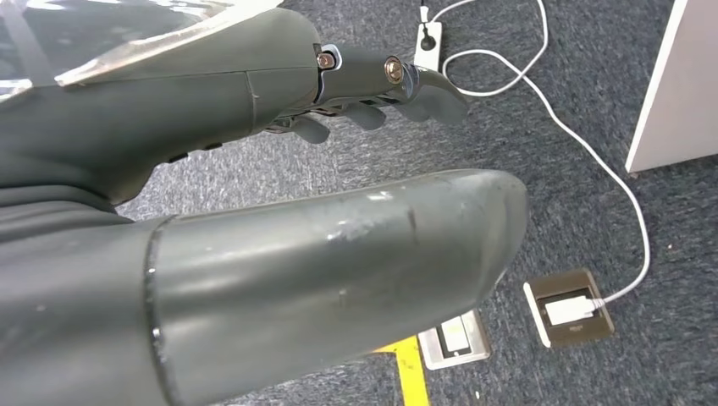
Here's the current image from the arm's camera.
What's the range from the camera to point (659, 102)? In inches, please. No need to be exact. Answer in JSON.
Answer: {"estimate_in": 17}
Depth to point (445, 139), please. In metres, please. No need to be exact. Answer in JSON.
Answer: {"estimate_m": 0.77}
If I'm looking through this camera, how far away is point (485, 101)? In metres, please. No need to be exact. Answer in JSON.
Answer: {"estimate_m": 0.78}
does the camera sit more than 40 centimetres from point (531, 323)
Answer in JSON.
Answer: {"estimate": true}
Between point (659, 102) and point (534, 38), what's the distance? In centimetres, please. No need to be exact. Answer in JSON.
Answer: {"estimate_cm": 44}
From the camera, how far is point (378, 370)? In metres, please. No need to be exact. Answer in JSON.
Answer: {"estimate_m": 0.65}
